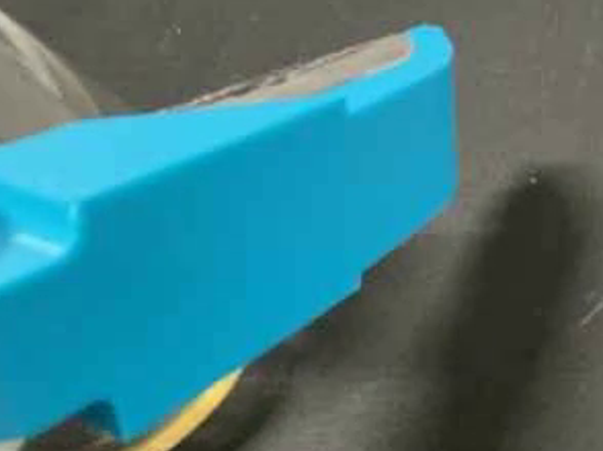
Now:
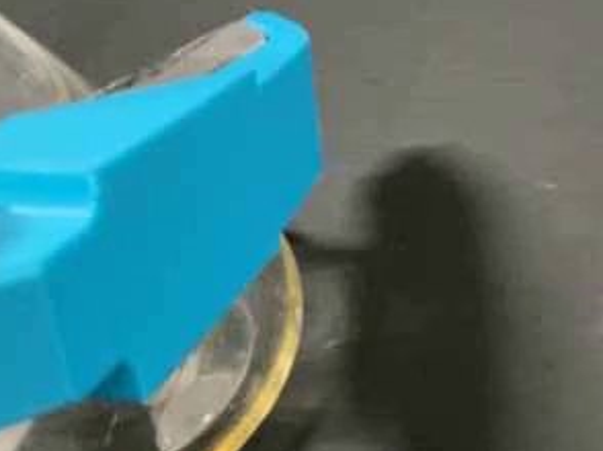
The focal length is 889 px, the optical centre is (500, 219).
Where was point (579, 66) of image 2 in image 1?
[572, 70]
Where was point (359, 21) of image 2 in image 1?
[355, 8]
